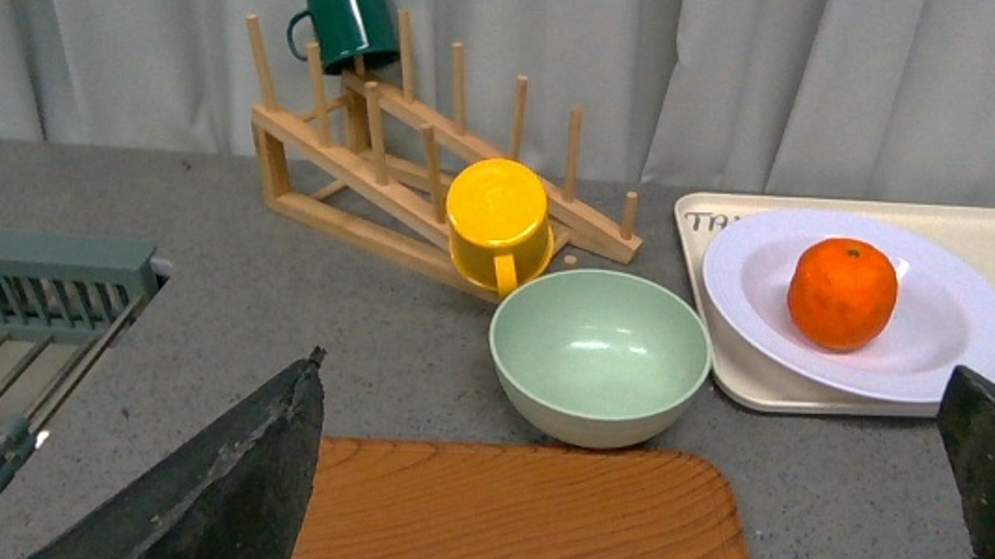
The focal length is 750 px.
Which way should the end effector shift to line up with the orange, left or right?
A. left B. right
B
Estimate the distance from the camera to the orange.
A. 97.9 cm B. 50.5 cm
B
